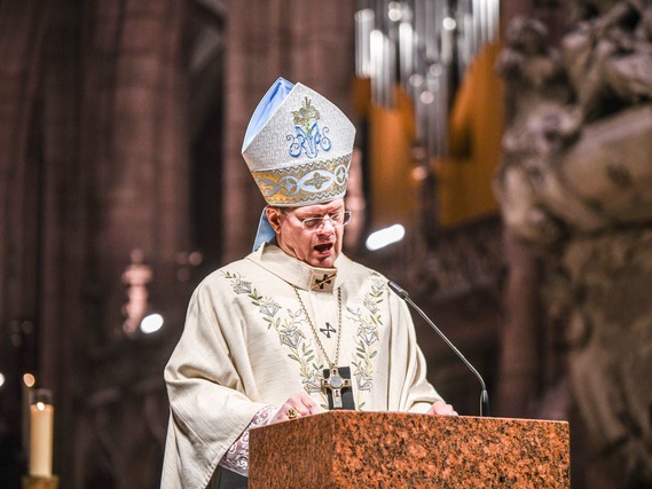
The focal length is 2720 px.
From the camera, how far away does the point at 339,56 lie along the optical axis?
23.2 m

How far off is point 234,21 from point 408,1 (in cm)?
168

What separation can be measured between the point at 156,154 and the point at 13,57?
399cm

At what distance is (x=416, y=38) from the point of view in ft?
75.6

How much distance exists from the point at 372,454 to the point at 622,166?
250 inches

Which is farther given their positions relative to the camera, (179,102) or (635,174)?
(179,102)

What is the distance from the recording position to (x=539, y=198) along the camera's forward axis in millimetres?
13082

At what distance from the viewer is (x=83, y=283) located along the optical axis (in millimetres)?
32723

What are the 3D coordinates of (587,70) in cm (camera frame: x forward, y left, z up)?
(1238, -119, 79)

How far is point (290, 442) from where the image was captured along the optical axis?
5.55m

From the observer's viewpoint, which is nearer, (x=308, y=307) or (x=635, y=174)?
(x=308, y=307)

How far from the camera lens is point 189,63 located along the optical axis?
3823cm

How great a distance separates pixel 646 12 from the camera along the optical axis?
38.8ft

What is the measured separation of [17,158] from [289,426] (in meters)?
30.3

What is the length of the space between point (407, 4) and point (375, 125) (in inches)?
76.6

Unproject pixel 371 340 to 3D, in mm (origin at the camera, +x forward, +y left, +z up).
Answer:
(6741, -114, -238)

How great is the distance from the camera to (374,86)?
2380 centimetres

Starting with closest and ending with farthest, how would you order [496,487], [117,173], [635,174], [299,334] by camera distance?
[496,487]
[299,334]
[635,174]
[117,173]

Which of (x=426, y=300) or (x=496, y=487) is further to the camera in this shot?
(x=426, y=300)

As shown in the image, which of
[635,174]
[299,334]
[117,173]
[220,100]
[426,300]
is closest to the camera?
[299,334]

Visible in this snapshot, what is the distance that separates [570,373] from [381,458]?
8.55 meters

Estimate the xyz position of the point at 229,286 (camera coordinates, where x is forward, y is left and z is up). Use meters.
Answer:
(6.61, 0.23, -0.10)

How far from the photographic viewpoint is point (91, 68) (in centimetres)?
3389
